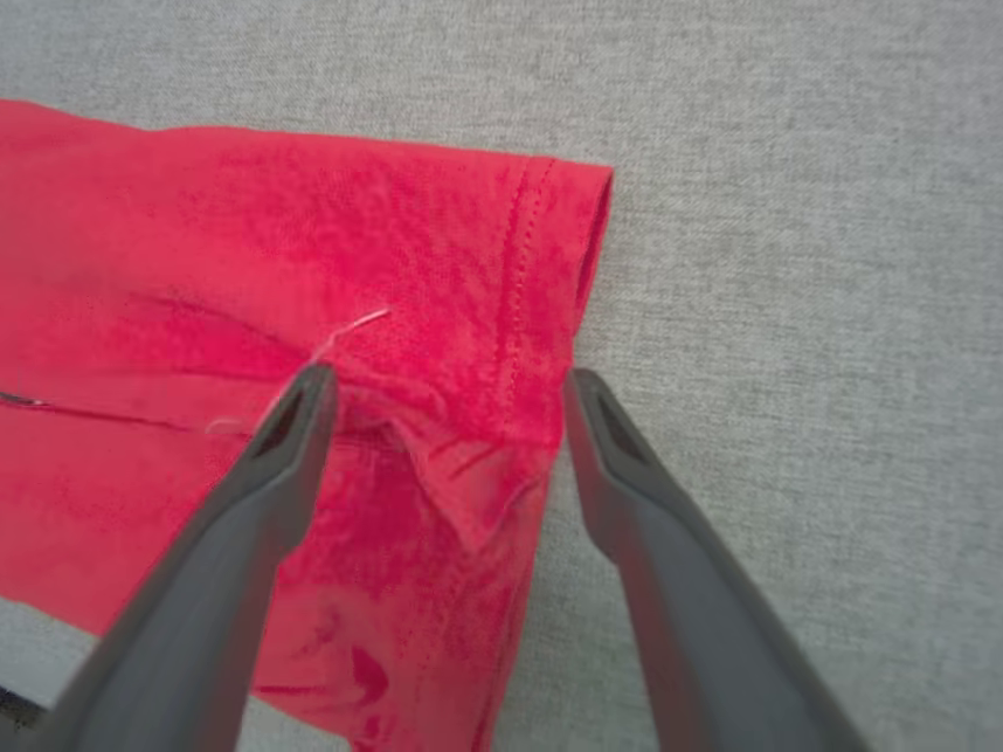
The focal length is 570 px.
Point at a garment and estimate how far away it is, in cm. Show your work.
Position in the image: (147, 261)
Edge pixels: (89, 630), (145, 130)
Size in the image = √((145 - 89)² + (630 - 130)²) = 503 px
True size ≈ 14.0 cm
Depth = focal length · true size / size in the image = 570 · 14.0 / 503 = 15.9 cm
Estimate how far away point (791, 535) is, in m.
0.12
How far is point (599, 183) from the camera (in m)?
0.12
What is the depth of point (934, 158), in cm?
12.1
